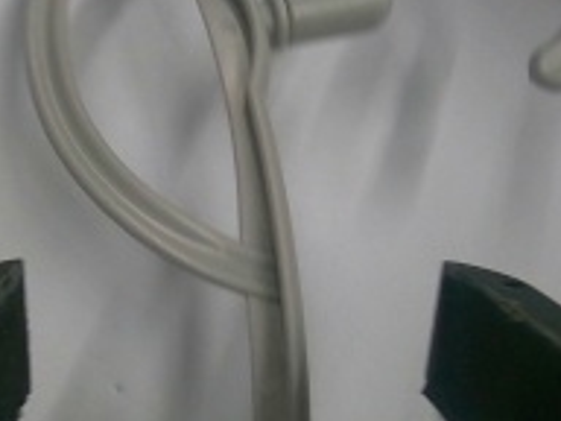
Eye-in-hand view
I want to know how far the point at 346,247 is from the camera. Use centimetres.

16.1

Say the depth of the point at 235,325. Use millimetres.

141

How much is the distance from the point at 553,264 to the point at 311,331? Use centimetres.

7.3

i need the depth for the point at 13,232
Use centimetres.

13.4

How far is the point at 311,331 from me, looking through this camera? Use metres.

0.147

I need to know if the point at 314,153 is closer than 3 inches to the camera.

Nope.

